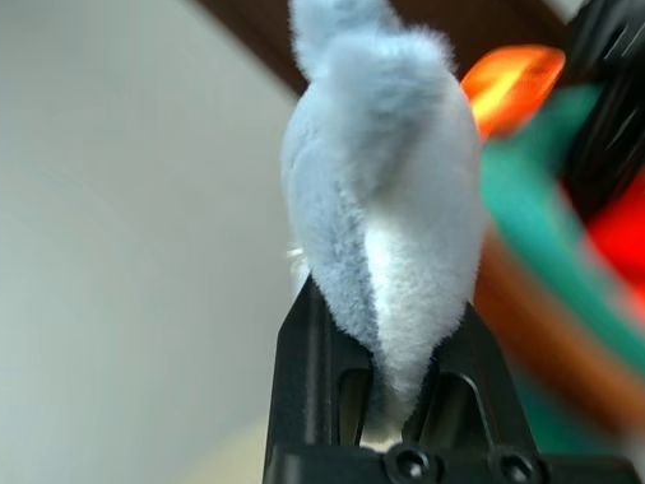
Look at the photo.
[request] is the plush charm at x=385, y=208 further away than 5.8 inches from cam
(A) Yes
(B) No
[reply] (B) No
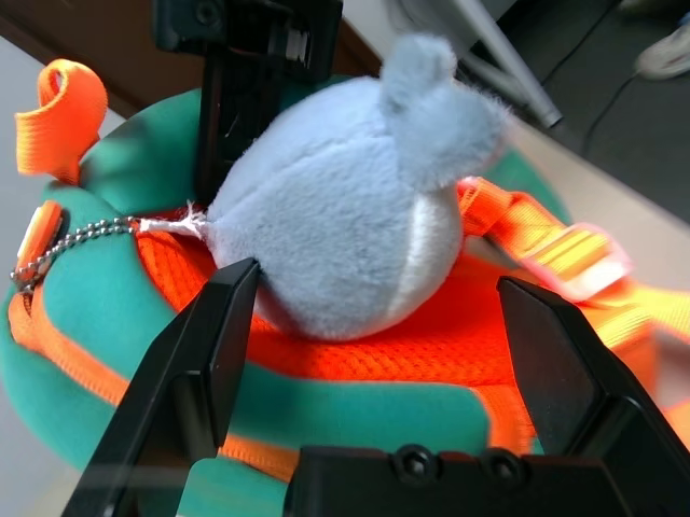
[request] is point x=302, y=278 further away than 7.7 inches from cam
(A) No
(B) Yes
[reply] (A) No
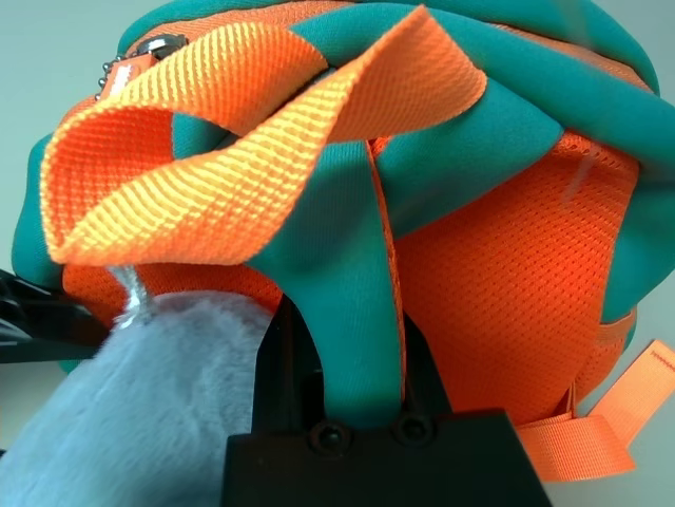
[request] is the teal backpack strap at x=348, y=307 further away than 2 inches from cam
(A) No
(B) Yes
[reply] (B) Yes
